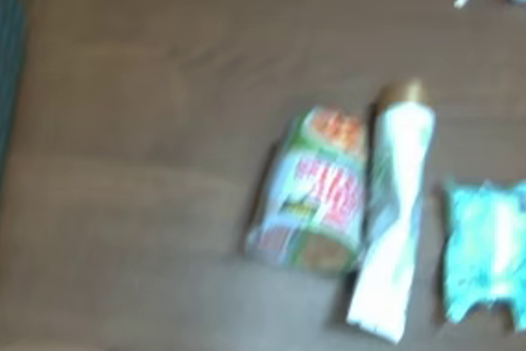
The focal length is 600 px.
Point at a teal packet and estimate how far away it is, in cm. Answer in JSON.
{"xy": [490, 261], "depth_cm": 48.4}
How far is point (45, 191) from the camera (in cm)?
52.9
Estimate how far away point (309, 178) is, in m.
0.447
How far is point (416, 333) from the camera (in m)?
0.499
